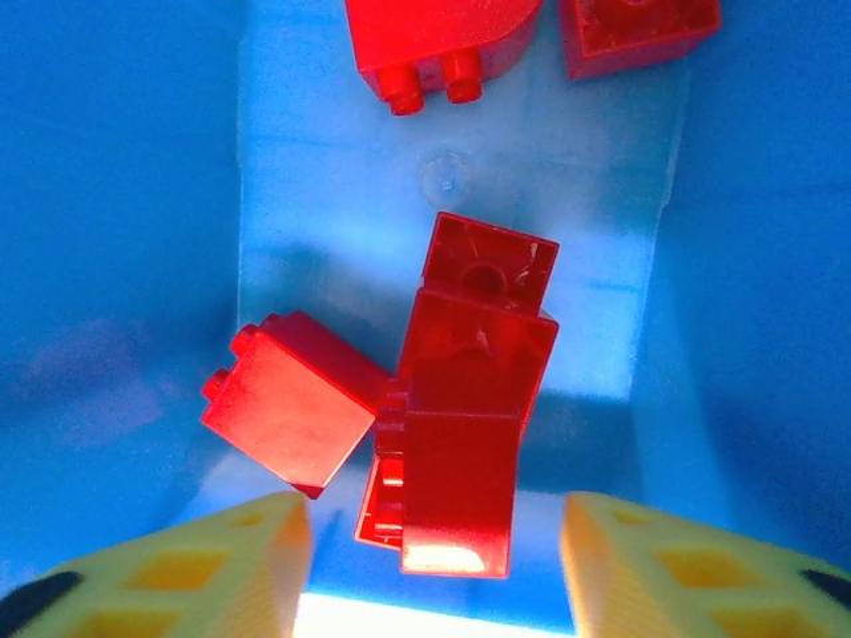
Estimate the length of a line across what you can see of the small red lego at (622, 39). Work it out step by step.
Real size ≈ 3.3 cm
Opposite edges: (564, 39), (702, 39)
Apparent size = 702 - 564 = 138 px
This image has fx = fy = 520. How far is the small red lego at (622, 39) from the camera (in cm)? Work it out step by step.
Depth = focal length * real size / apparent size = 520 * 3.3 / 138 = 12.4 cm
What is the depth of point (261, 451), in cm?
13.7
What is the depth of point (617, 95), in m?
0.14
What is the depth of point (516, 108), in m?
0.15
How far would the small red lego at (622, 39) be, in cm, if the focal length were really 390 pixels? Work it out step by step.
Depth = focal length * real size / apparent size = 390 * 3.3 / 138 = 9.3 cm
